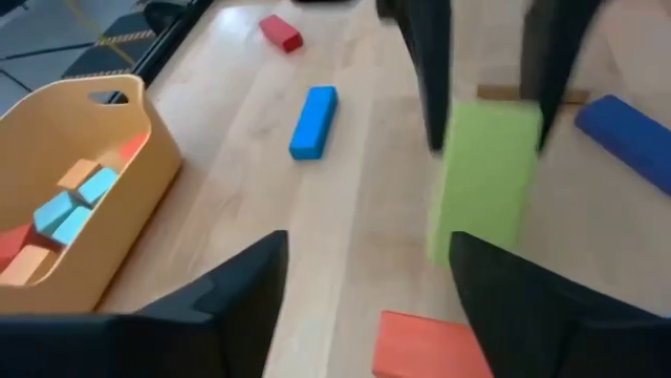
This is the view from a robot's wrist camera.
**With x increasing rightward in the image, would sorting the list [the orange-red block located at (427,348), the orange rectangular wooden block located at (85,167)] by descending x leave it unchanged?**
Yes

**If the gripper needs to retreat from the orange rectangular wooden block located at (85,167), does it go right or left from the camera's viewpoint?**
Right

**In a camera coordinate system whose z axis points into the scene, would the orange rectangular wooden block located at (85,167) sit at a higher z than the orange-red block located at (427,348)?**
Yes

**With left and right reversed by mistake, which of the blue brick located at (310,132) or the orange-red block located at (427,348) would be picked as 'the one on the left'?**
The orange-red block

